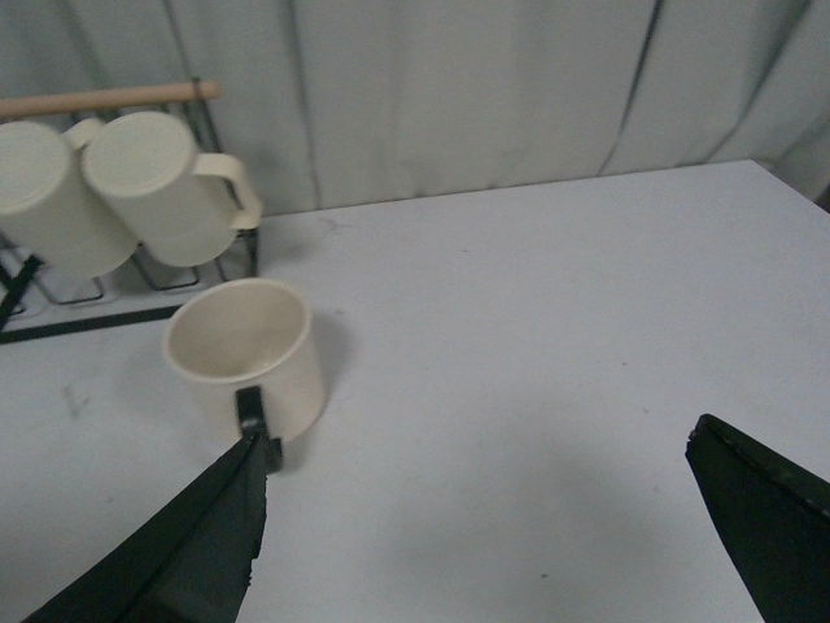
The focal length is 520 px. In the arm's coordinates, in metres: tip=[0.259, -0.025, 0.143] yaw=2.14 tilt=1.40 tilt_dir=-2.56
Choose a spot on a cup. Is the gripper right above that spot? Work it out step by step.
Cup: at (53, 214)
Spot straight below the gripper: below the picture
Error right in the picture ≈ -0.264 m
Error up in the picture ≈ 0.252 m
Picture right, in the arm's axes = (cos(yaw), sin(yaw)) = (cos(2.14), sin(2.14)) = (-0.539, 0.842)
Picture up, in the arm's axes = (-sin(yaw), cos(yaw)) = (-0.842, -0.539)
Move = error right × picture right + error up × picture up = -0.264 × (-0.539, 0.842) + 0.252 × (-0.842, -0.539) = (-0.070, -0.358) m
Goal = tip + move = (0.259, -0.025) + (-0.070, -0.358) = (0.189, -0.383) m
Length of the move = √((-0.070)² + (-0.358)²) = 0.365 m
Lined up (within 0.02 m)? 0.365 ≥ 0.02, so no
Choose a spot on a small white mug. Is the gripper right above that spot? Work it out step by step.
Small white mug: at (257, 312)
Spot straight below the gripper: below the picture
Error right in the picture ≈ -0.135 m
Error up in the picture ≈ 0.238 m
Picture right, in the arm's axes = (cos(yaw), sin(yaw)) = (cos(2.14), sin(2.14)) = (-0.539, 0.842)
Picture up, in the arm's axes = (-sin(yaw), cos(yaw)) = (-0.842, -0.539)
Move = error right × picture right + error up × picture up = -0.135 × (-0.539, 0.842) + 0.238 × (-0.842, -0.539) = (-0.128, -0.242) m
Goal = tip + move = (0.259, -0.025) + (-0.128, -0.242) = (0.131, -0.267) m
Length of the move = √((-0.128)² + (-0.242)²) = 0.274 m
Lined up (within 0.02 m)? 0.274 ≥ 0.02, so no
